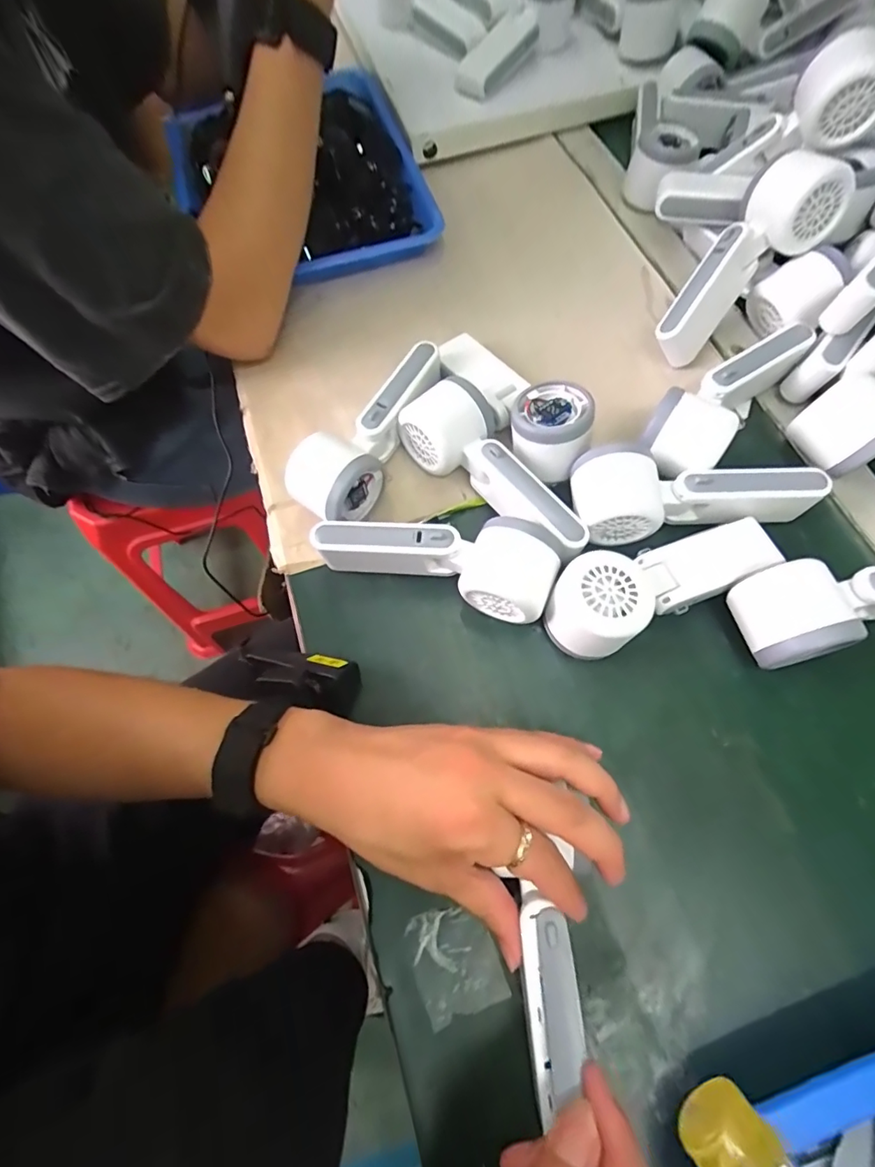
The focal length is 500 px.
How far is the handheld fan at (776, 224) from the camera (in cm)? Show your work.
Edges: (657, 343), (848, 164)
Actual size ~ 20.5 cm
Size in pixels = sqrt((848 - 657)**2 + (343 - 164)**2) = 262 px
Distance from the camera = focal length * actual size / size in pixels = 500 * 20.5 / 262 = 39.1 cm
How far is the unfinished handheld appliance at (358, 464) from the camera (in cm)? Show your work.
Edges: (418, 343), (327, 521)
Actual size ~ 15.4 cm
Size in pixels = sqrt((418 - 327)**2 + (521 - 343)**2) = 200 px
Distance from the camera = focal length * actual size / size in pixels = 500 * 15.4 / 200 = 38.5 cm
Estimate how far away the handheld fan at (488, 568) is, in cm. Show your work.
Edges: (315, 526), (548, 597)
Actual size ~ 17.1 cm
Size in pixels = sqrt((548 - 315)**2 + (597 - 526)**2) = 244 px
Distance from the camera = focal length * actual size / size in pixels = 500 * 17.1 / 244 = 35.0 cm
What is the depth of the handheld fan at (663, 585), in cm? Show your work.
Edges: (546, 634), (755, 520)
Actual size ~ 15.4 cm
Size in pixels = sqrt((755 - 546)**2 + (634 - 520)**2) = 238 px
Distance from the camera = focal length * actual size / size in pixels = 500 * 15.4 / 238 = 32.4 cm
